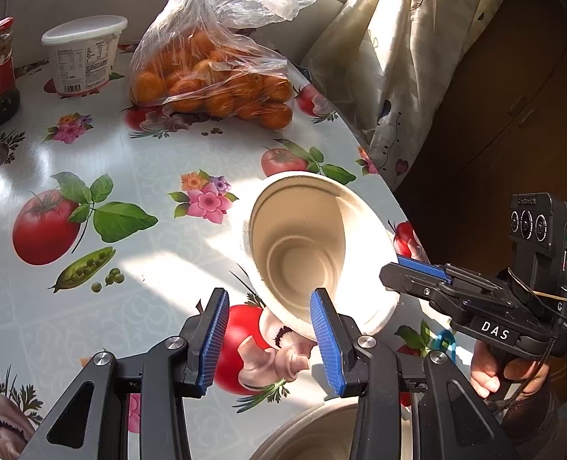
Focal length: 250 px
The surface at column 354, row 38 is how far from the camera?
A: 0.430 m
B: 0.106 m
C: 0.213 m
A: 0.430 m
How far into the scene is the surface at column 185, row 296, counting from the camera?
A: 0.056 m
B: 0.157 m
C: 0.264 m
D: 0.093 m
B: 0.157 m
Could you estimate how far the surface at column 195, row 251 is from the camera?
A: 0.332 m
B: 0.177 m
B: 0.177 m
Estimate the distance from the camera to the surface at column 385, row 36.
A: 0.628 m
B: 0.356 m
B: 0.356 m
